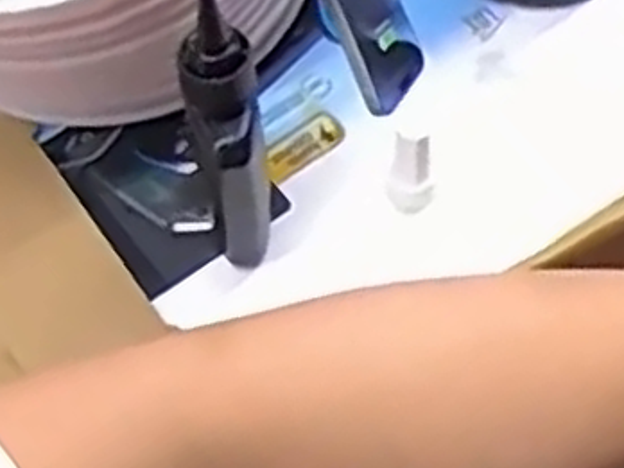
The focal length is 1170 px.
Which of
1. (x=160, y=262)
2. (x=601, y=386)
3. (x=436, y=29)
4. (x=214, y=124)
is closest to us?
(x=601, y=386)

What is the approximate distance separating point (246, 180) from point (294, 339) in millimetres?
98

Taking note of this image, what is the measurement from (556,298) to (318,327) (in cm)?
7.3

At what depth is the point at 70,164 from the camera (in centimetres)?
51.4

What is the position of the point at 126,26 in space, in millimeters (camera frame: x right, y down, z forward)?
(-68, -76, 434)

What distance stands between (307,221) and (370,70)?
0.075 meters

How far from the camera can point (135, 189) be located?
1.658 feet

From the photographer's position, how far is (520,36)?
54.3cm

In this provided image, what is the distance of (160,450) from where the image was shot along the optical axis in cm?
32.6

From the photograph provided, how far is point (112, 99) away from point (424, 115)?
0.452 feet

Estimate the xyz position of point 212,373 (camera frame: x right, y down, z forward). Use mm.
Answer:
(-29, 40, 333)

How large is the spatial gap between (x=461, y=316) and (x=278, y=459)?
0.069 metres

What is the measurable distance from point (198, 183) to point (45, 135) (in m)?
0.074

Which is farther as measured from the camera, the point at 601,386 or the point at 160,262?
the point at 160,262

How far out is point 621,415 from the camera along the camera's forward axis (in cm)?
34.6

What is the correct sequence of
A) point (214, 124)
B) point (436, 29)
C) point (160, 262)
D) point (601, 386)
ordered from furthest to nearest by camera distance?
point (436, 29) → point (160, 262) → point (214, 124) → point (601, 386)

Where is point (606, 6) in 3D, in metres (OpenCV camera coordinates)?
(0.136, -0.105, 0.554)

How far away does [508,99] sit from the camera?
530 millimetres

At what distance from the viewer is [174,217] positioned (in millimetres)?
496

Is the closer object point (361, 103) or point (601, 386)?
point (601, 386)

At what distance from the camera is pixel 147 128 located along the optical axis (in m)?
0.518

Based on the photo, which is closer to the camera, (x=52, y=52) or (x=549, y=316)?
(x=549, y=316)

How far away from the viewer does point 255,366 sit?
33.7cm
